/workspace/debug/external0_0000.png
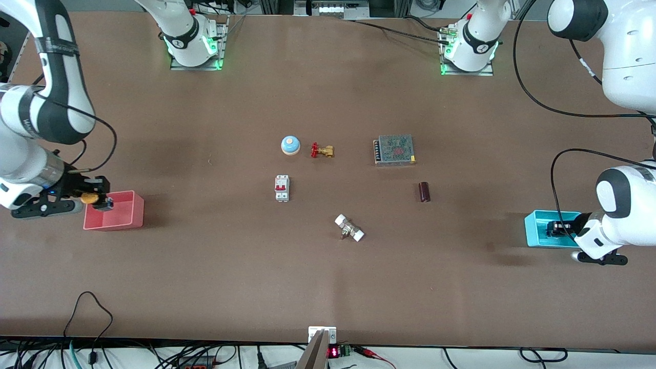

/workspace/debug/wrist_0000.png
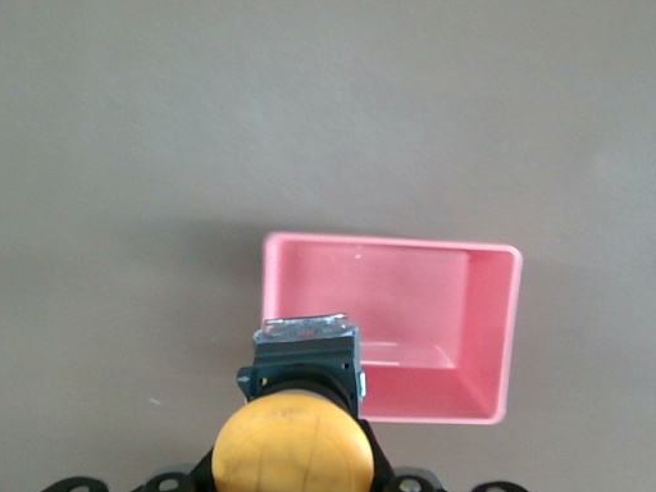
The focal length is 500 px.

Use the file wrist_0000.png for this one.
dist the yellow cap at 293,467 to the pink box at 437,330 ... 25.8 cm
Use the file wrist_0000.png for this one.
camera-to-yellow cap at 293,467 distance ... 11.3 cm
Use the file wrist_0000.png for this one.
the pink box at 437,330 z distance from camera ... 35.5 cm
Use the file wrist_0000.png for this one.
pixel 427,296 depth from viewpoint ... 35.2 cm
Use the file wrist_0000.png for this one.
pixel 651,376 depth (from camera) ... 36.6 cm
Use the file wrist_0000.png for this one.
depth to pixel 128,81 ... 33.3 cm
